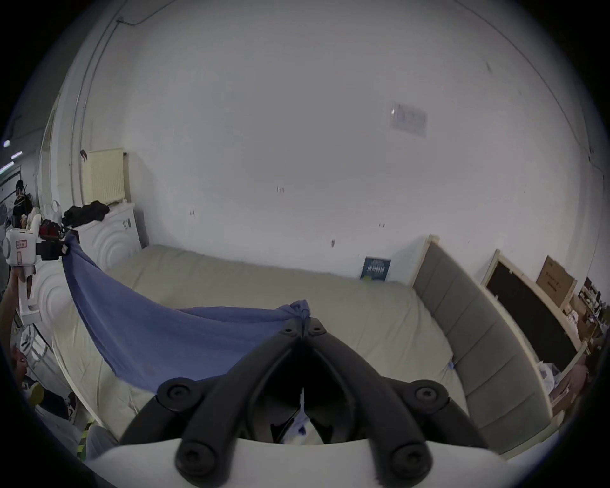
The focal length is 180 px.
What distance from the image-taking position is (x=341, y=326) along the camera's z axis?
28.58 inches

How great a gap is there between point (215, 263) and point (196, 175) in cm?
60.9

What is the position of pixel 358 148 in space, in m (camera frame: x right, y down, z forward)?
(0.292, -0.524, 0.867)

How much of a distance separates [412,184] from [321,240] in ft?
2.133

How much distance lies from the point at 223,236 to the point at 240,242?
138 millimetres

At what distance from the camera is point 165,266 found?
3.073ft

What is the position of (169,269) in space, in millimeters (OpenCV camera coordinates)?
(-856, 156, 927)

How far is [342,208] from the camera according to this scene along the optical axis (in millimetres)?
1011

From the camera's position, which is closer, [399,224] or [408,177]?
[408,177]

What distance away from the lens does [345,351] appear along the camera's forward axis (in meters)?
0.072

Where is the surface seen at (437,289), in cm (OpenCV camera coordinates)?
(68.8, 23.5, 76.2)

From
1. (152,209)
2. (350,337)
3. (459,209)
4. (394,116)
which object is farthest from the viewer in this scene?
(152,209)

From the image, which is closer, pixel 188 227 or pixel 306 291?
pixel 306 291

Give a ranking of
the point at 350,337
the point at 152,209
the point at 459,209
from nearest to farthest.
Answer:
1. the point at 350,337
2. the point at 459,209
3. the point at 152,209

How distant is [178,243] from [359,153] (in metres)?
1.463

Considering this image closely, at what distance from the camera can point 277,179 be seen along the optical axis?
3.229 ft

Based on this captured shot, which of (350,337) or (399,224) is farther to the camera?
(399,224)

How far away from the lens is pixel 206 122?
2.845 ft

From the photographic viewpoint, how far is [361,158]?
34.87 inches

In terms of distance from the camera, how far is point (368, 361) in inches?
22.05

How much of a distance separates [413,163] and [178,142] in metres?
1.527

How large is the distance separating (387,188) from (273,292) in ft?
2.790

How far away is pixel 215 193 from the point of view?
1051mm
